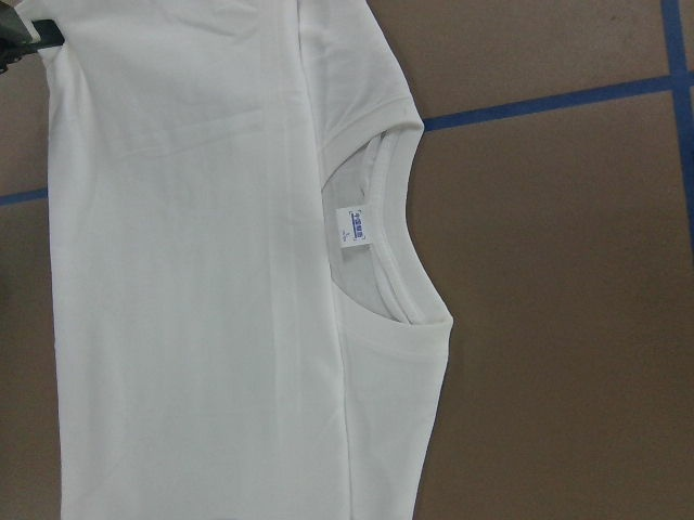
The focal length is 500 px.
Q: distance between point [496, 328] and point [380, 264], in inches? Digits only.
3.7

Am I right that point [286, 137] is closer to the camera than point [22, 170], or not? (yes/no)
yes

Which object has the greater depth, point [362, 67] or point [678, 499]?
point [362, 67]

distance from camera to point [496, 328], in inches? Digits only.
13.6

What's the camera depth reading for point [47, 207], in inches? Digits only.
19.9

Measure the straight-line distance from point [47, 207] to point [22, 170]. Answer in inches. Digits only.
2.3

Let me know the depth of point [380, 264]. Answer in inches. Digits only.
14.8

